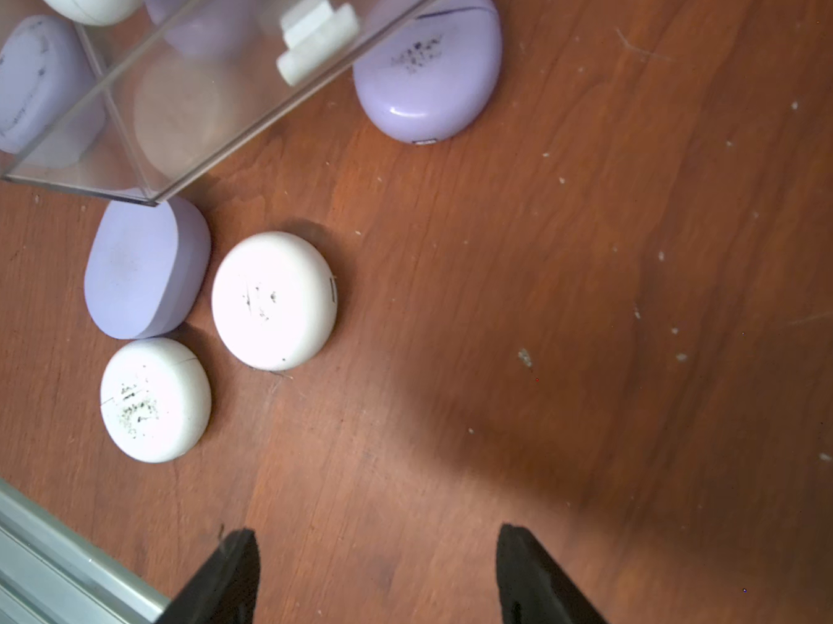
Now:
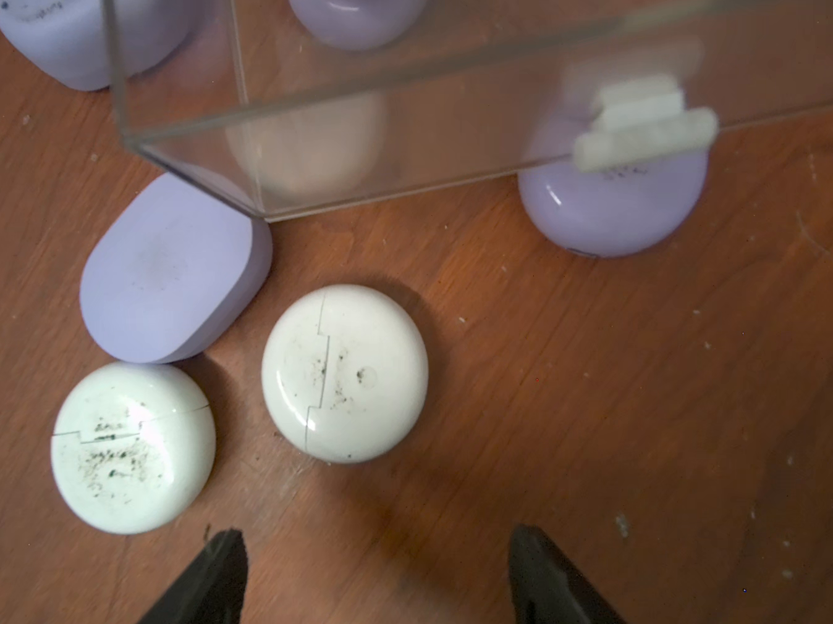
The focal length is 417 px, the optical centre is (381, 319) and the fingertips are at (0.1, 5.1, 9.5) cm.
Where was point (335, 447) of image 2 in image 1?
[275, 357]
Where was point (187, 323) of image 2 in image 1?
[152, 299]
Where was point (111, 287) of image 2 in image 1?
[101, 292]
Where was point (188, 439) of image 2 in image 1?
[182, 382]
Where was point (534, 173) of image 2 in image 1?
[363, 91]
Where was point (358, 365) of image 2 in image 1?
[269, 290]
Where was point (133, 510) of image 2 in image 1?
[161, 441]
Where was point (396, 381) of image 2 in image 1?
[301, 292]
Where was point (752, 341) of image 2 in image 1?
[602, 162]
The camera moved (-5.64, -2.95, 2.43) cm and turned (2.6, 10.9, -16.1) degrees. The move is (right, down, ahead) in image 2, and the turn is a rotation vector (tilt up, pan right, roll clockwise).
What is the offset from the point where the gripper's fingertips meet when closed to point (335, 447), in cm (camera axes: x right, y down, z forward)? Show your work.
Match in image 1: (275, 357)
Lens distortion: small
With the camera's turn undone = (275, 357) rotated by (-2.6, -10.9, 16.1) degrees = (176, 334)
Disparity in x = 176 - 335 = -159 px
Pixels from centre = 176 - 381 = -205 px
Depth = (focal length * move right - pixels from centre * move ahead) / disparity = (417 * (-5.64) - (-205) * 2.43) / (-159) = (-2351.88 - (-498.15)) / (-159) = -1853.73 / (-159) = 11.7 cm
Right of the camera ≈ -1.3 cm
Down from the camera ≈ 3.3 cm
Offset = (right, down, depth) - fingertips = (-1.3, 3.3, 11.7) - (0.1, 5.1, 9.5) = (-1.4, -1.8, 2.2) cm
Would closing now pinch that exact spot? no
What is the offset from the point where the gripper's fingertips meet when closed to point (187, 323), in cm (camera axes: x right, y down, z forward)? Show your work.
Match in image 1: (152, 299)
Lens distortion: small
With the camera's turn undone = (152, 299) rotated by (-2.6, -10.9, 16.1) degrees = (52, 233)
Disparity in x = 52 - 187 = -135 px
Pixels from centre = 52 - 381 = -329 px
Depth = (focal length * move right - pixels from centre * move ahead) / disparity = (417 * (-5.64) - (-329) * 2.43) / (-135) = (-2351.88 - (-799.47)) / (-135) = -1552.41 / (-135) = 11.5 cm
Right of the camera = (x - centre x) * depth / focal length = (187 - 381) * 11.5 / 417 = -5.4 cm
Down from the camera = (y - centre y) * depth / focal length = (323 - 319) * 11.5 / 417 = 0.1 cm
Offset = (right, down, depth) - fingertips = (-5.4, 0.1, 11.5) - (0.1, 5.1, 9.5) = (-5.5, -5.0, 2.0) cm
Would closing now pinch that exact spot? no
